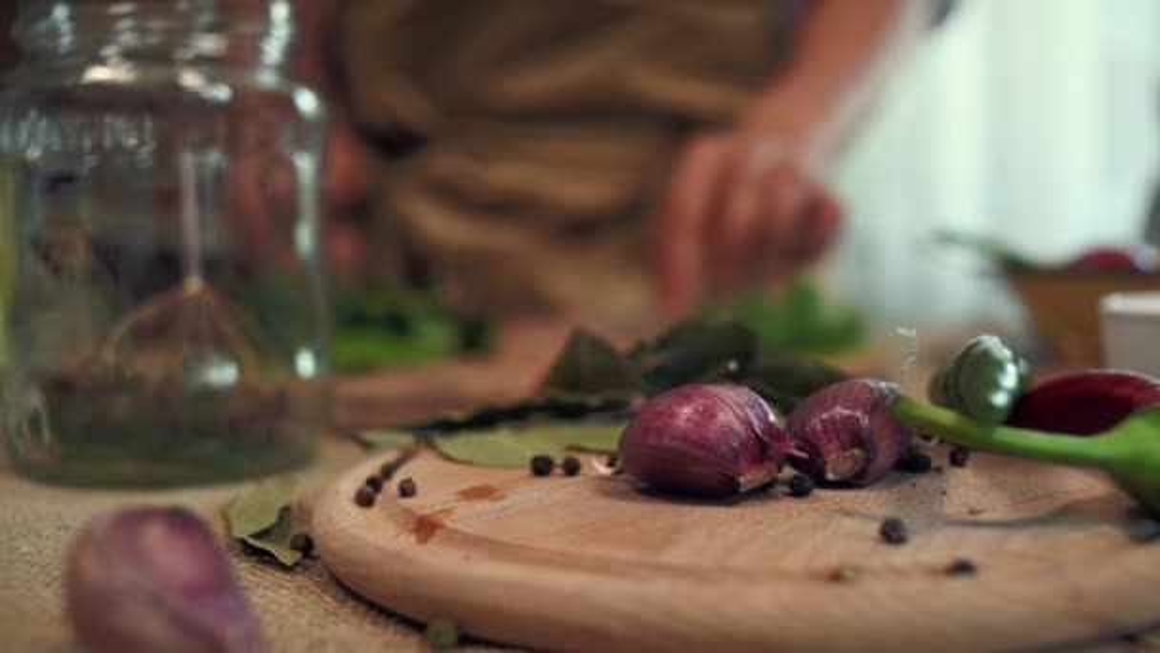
The estimate for the length of the chili pepper stem is 4.0 cm.
Edge to edge, the purple garlic clove seen at (704, 442) spans 2.2 cm.
Measured end to end, the purple garlic clove seen at (704, 442) is approximately 3.2 cm.
Of the purple garlic clove seen at (704, 442) and the dried bay leaf seen at (527, 443), the one farther from the camera is the dried bay leaf.
